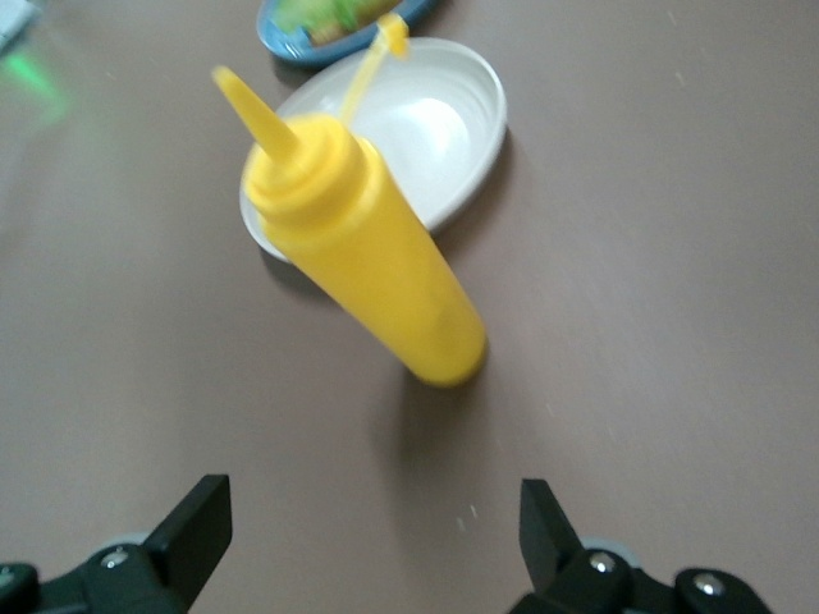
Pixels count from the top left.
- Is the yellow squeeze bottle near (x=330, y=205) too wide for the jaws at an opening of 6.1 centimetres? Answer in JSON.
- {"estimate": false}
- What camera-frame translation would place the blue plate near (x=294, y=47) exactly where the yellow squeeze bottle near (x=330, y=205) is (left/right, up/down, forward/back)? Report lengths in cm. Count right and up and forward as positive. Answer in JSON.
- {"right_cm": 8.3, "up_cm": -20.7, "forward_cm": -29.9}
